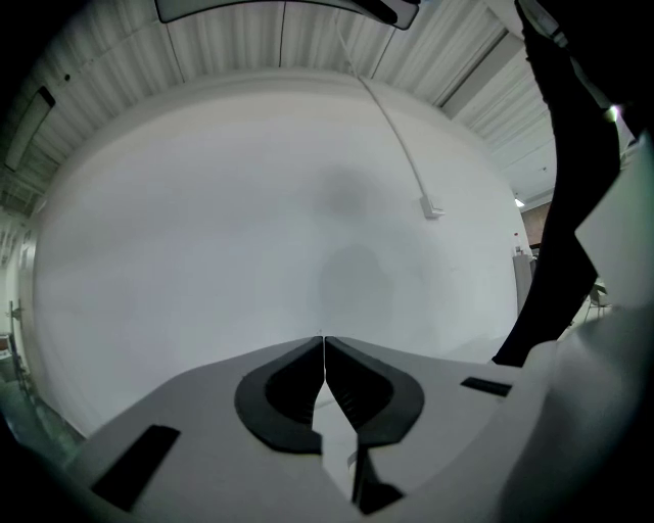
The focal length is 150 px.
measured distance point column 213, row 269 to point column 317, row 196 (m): 0.36
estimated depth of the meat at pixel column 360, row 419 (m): meat not found
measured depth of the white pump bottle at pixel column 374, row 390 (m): white pump bottle not visible
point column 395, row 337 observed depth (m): 0.41
